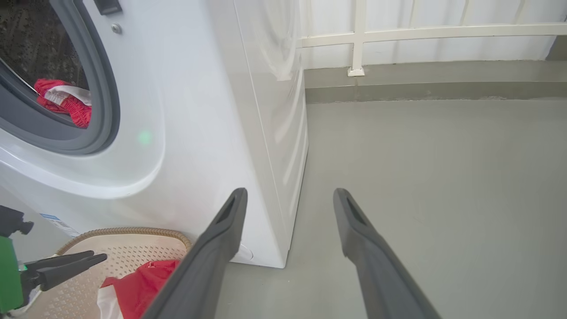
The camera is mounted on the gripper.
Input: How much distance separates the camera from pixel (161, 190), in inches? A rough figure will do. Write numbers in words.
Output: twelve inches
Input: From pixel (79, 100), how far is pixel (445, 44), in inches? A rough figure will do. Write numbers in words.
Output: forty-five inches
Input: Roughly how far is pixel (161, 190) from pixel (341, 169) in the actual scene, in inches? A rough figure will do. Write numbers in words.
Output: seventeen inches
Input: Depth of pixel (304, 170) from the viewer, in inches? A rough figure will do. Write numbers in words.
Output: twenty-four inches
